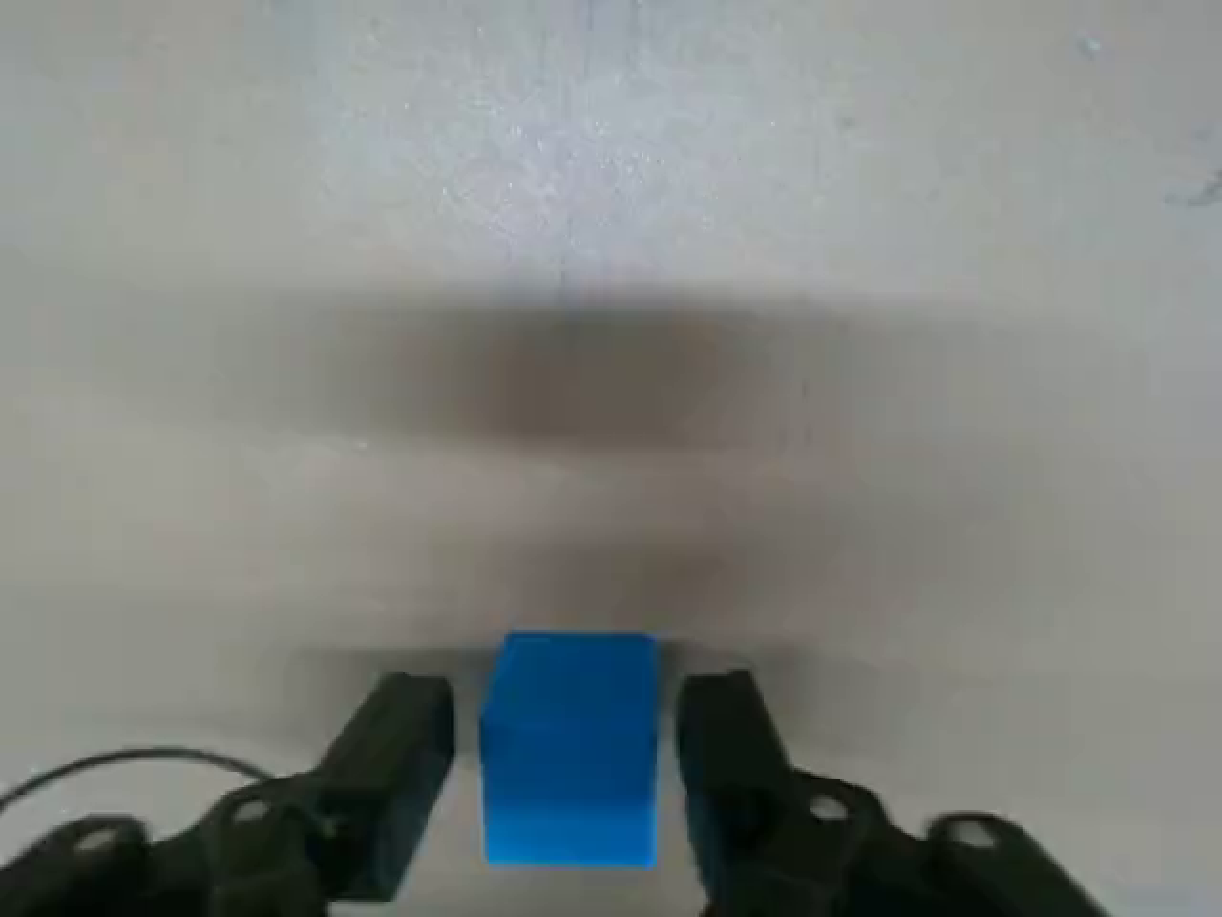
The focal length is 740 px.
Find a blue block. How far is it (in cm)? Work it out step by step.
Pixel: (569, 707)
Opposite edges: (567, 863), (570, 634)
Size in pixels = √((570 - 567)² + (863 - 634)²) = 229 px
Physical size ≈ 4.6 cm
Distance from the camera = focal length · physical size / size in pixels = 740 · 4.6 / 229 = 14.9 cm
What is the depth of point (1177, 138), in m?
0.14
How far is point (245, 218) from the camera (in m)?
0.15
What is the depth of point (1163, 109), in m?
0.14
